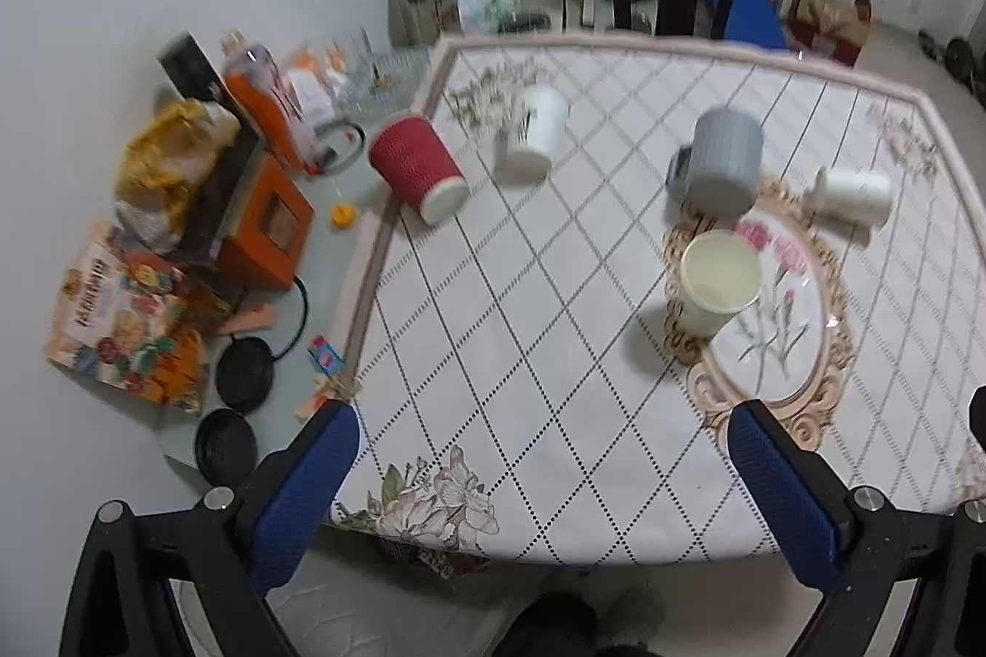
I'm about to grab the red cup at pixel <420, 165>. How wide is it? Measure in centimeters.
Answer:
About 7.4 cm.
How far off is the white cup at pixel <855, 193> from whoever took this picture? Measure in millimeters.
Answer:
I'd estimate 414 mm.
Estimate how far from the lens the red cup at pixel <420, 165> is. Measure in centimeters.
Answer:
It's about 44.8 cm away.
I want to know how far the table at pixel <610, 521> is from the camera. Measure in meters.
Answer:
0.336 m from the camera.
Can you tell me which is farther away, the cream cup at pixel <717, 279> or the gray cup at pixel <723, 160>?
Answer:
The gray cup lies farther out.
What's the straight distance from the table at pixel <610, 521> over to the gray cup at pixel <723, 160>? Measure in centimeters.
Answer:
That's roughly 35.4 cm.
